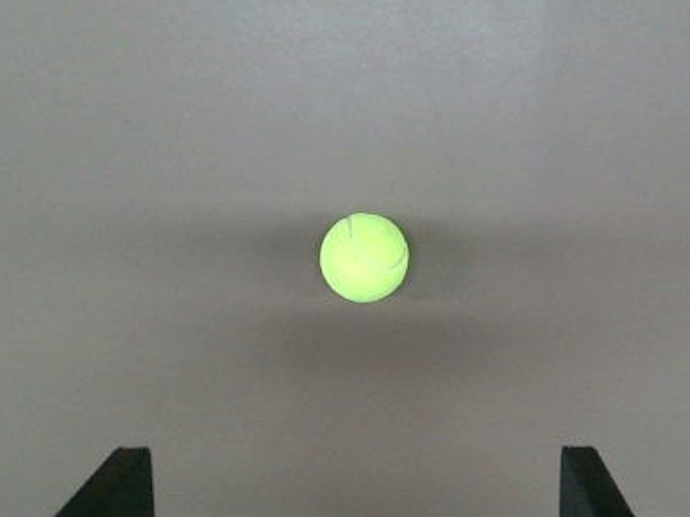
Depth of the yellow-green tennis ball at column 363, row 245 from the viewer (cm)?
approx. 46.4 cm

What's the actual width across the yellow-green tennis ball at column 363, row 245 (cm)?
approx. 6.0 cm

